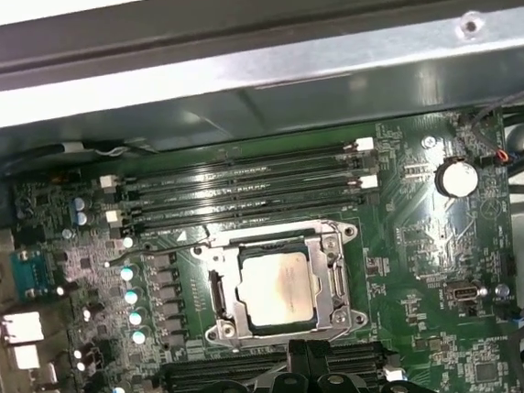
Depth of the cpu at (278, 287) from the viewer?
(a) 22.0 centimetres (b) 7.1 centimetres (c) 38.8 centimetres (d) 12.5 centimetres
a

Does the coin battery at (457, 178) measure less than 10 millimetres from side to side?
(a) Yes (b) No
b

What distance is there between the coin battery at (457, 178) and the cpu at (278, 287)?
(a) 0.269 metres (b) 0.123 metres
b

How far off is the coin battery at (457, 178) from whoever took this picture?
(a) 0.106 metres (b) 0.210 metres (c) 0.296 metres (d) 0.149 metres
b

